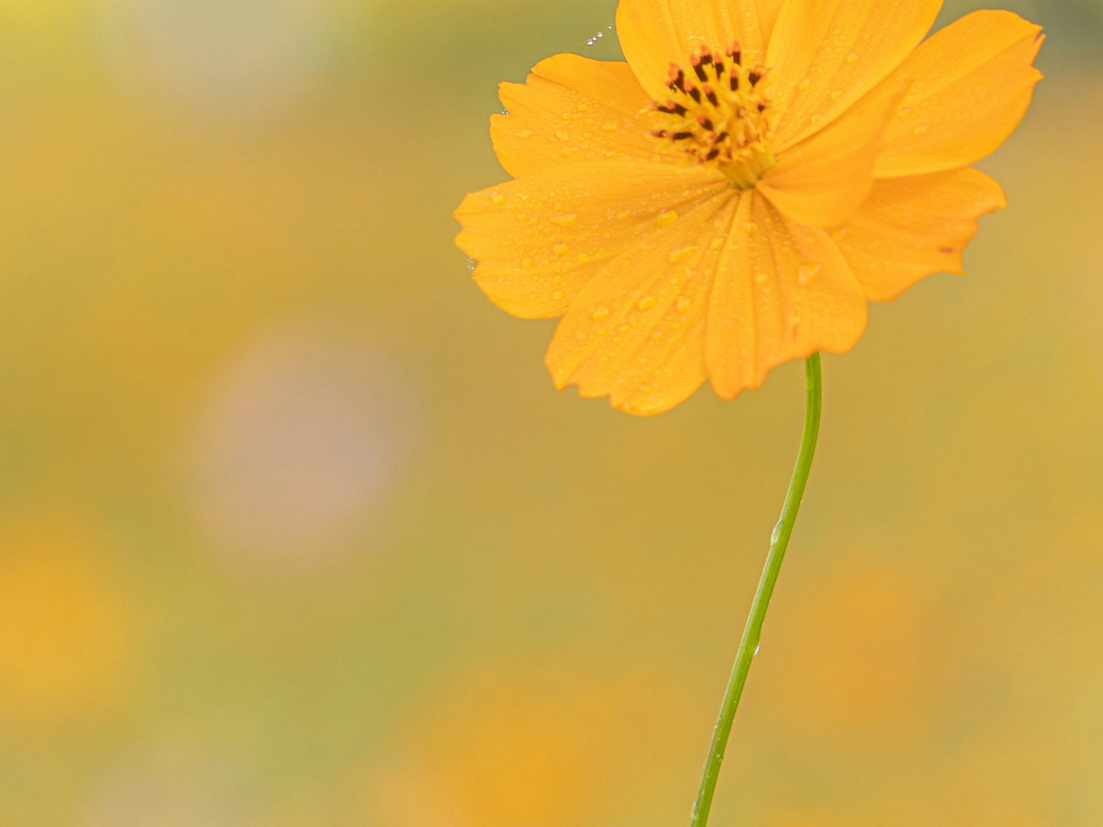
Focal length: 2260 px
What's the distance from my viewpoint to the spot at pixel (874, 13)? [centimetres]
Somewhere near 21.9 cm.
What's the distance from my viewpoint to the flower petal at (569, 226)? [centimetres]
Somewhere near 22.2 cm.
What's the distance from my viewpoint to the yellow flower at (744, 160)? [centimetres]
Somewhere near 22.3 cm.
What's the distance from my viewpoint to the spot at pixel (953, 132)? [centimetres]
Somewhere near 20.9 cm.
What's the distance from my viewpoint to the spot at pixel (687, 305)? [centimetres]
Somewhere near 21.6 cm.
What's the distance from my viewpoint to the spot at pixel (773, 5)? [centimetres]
Somewhere near 23.7 cm.
